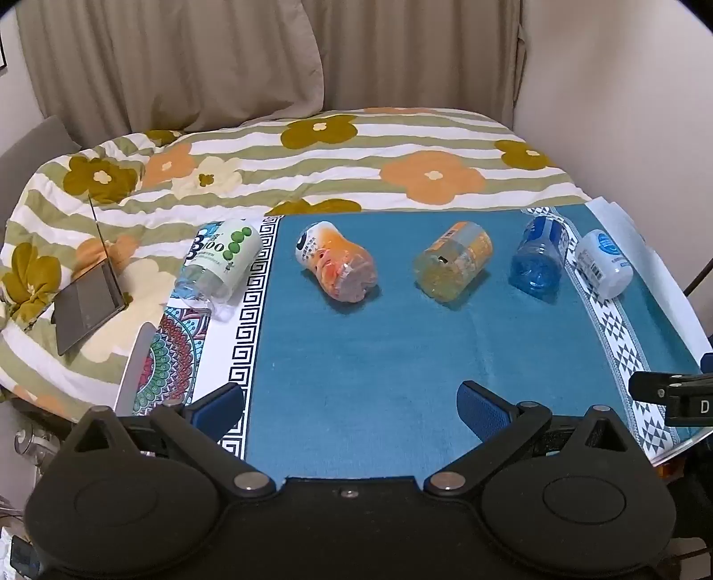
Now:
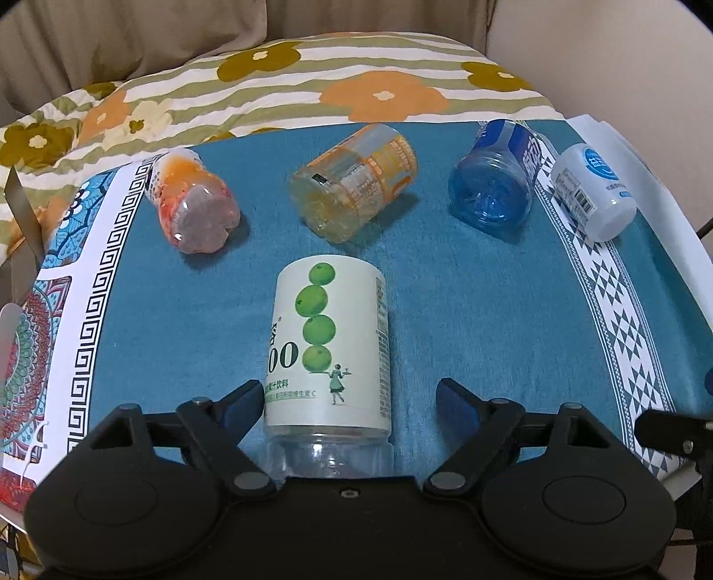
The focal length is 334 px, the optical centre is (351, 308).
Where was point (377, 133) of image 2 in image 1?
[470, 229]
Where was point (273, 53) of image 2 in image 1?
[332, 126]
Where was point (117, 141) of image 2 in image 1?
[189, 192]
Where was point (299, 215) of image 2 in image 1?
[414, 281]
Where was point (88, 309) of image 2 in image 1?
[238, 336]
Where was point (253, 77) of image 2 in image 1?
[316, 148]
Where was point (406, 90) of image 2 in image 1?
[452, 170]
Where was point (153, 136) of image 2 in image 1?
[225, 192]
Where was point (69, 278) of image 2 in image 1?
[208, 309]
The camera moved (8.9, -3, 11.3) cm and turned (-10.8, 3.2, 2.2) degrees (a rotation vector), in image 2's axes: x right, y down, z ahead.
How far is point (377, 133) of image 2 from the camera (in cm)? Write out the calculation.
In image 1: (470, 229)
Lens distortion: too large to triangulate
Estimated depth ≈ 21.3 cm
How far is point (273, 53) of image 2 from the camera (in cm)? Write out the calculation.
In image 1: (332, 126)
Lens distortion: too large to triangulate
Estimated depth ≈ 78.1 cm
